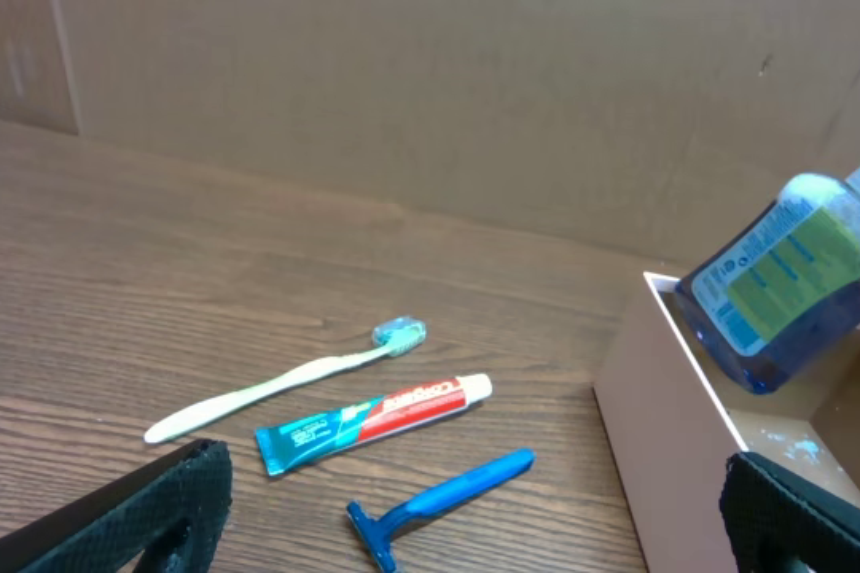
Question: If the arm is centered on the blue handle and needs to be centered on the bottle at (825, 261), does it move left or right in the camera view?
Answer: right

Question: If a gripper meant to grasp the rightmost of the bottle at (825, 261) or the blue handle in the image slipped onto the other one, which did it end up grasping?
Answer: the blue handle

